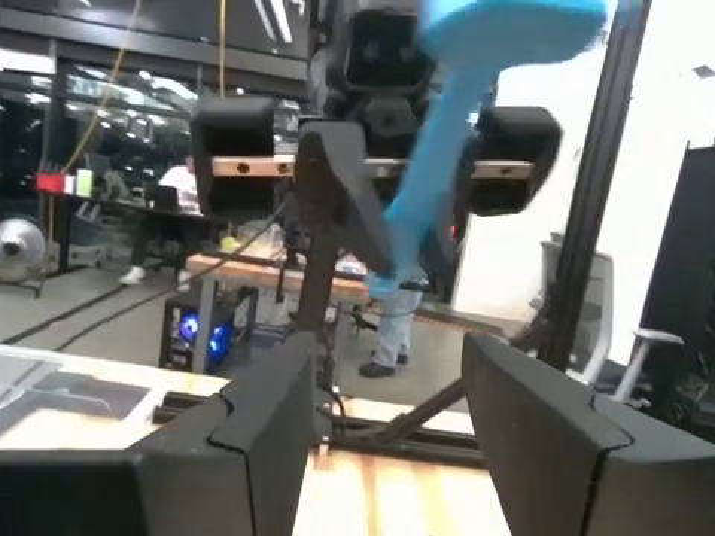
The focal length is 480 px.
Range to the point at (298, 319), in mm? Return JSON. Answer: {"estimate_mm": 661}
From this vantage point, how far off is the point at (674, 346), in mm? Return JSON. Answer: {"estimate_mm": 2267}
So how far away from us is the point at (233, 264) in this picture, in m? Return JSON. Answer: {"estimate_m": 1.948}
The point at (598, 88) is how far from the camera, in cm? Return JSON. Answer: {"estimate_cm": 62.8}
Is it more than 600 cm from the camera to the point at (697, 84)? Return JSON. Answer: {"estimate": false}
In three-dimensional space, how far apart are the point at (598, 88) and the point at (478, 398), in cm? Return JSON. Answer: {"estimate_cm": 65.7}
